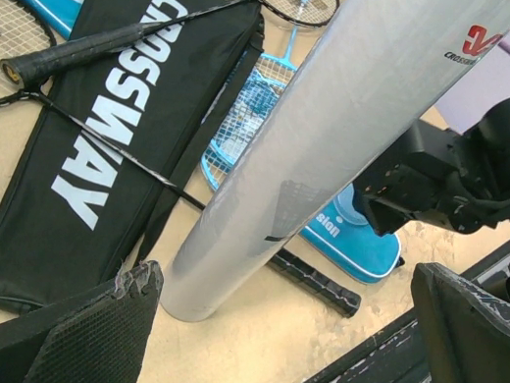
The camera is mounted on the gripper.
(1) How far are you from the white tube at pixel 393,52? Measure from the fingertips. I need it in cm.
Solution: 9.5 cm.
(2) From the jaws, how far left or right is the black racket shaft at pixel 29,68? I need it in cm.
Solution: 27.2 cm to the left.
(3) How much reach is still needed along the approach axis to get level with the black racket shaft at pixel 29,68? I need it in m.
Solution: 0.286 m.
